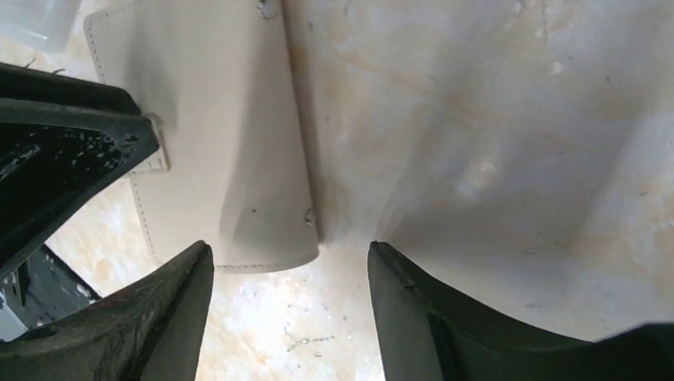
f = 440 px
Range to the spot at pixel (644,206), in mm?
112 millimetres.
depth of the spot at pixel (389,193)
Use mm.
148 millimetres.
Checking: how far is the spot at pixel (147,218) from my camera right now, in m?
0.170 metres.
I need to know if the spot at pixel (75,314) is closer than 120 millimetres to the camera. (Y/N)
Y.
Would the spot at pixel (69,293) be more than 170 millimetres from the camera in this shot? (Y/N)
Y.
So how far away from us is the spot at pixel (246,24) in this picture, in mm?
135 millimetres.
